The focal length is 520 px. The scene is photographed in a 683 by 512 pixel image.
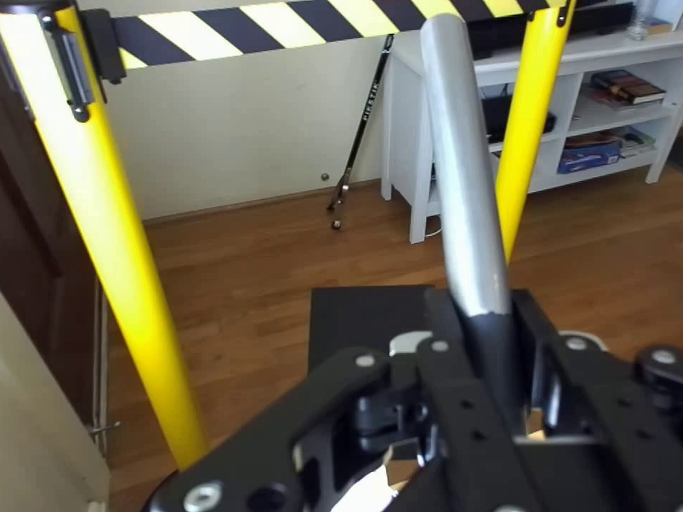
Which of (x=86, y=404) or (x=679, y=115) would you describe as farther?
(x=679, y=115)

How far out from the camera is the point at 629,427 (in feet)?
0.284

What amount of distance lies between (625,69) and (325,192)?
1.354 meters

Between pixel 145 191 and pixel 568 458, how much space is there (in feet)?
6.510

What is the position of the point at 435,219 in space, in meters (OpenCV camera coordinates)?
(0.355, -0.137, 1.933)

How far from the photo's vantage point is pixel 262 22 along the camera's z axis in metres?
0.592

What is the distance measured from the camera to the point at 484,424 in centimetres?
9.0

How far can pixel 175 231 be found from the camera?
199.6cm

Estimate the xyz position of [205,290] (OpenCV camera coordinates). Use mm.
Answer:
(-441, 113, 1749)

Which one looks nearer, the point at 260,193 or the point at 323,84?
the point at 323,84

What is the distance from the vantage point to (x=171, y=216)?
2.002 meters

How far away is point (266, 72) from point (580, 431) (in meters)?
1.779

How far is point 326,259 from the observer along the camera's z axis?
1832mm

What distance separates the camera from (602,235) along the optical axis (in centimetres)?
188.3

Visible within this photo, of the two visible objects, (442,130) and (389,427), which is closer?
(389,427)

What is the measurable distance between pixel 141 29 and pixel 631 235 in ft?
6.090

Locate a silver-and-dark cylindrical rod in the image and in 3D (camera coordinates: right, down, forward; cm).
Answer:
(462,178), at (3.8, -2.4, 16.1)

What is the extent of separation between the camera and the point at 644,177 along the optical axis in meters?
2.172
